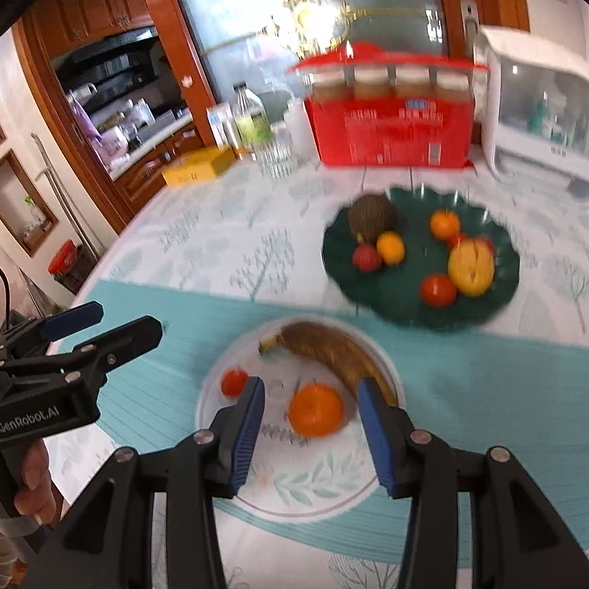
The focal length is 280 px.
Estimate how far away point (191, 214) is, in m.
0.494
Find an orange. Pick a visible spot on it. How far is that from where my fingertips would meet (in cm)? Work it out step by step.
Where the fingertips would meet: pixel (313, 387), depth ≈ 12.9 cm
Orange: pixel (316, 409), depth ≈ 20.6 cm
Ahead = object depth - fingertip depth = 20.6 - 12.9 = 7.7 cm
Right of the fingertips ≈ 0.3 cm
Down from the fingertips ≈ 3.9 cm
Distance = sqrt(ahead^2 + right^2 + down^2) = sqrt(7.7^2 + 0.3^2 + 3.9^2) = 8.6 cm
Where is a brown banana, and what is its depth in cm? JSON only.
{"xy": [333, 351], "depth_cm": 23.5}
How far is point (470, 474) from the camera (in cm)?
6.2
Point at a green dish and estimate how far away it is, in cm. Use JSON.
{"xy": [418, 308], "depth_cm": 26.7}
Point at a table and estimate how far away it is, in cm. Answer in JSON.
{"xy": [219, 236], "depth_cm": 42.4}
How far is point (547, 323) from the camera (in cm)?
22.7
